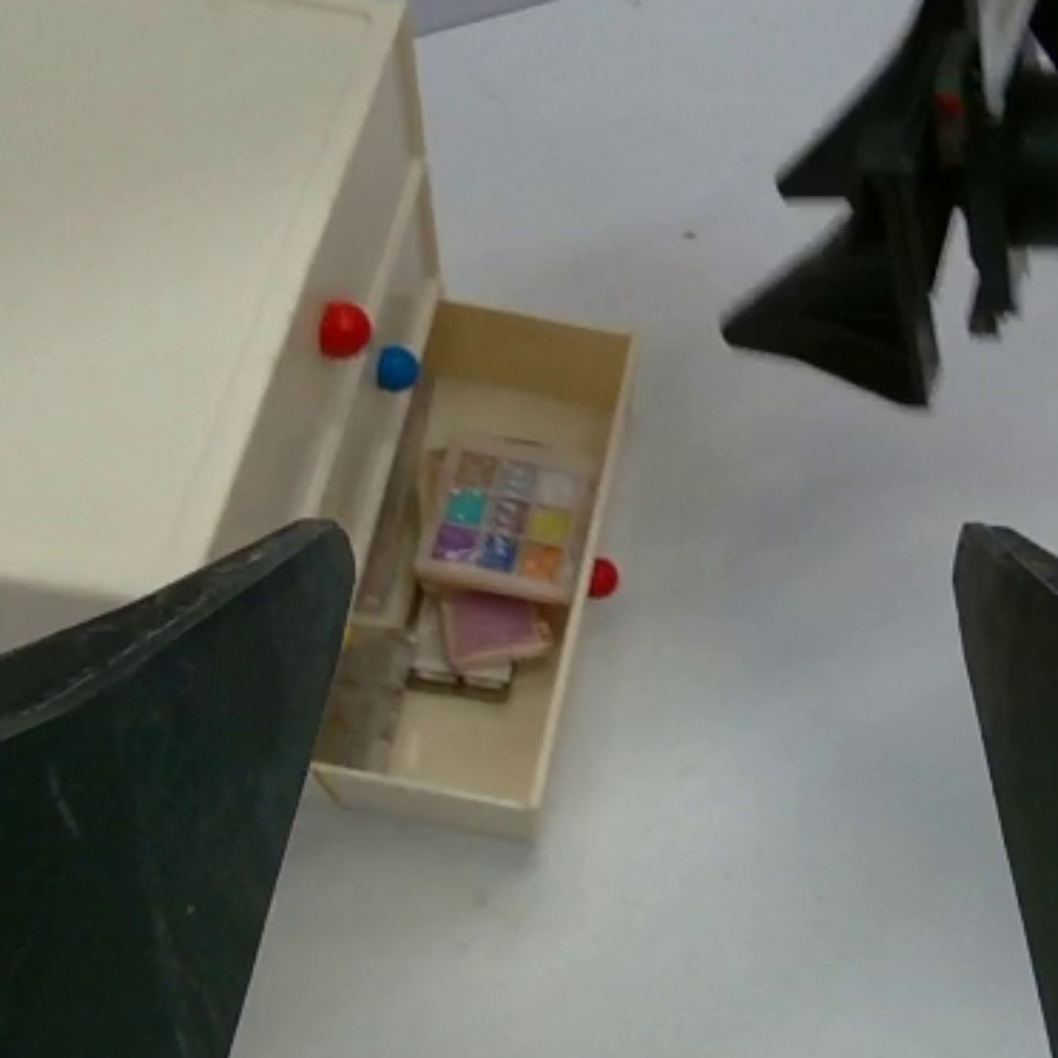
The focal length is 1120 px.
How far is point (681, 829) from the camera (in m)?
0.49
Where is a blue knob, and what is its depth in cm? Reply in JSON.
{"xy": [402, 368], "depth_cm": 45.1}
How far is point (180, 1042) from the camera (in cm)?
10.4
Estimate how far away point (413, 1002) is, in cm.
44.2
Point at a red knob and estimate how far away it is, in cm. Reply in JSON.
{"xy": [345, 328], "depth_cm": 36.2}
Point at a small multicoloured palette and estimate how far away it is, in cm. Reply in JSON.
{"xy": [510, 504], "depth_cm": 50.9}
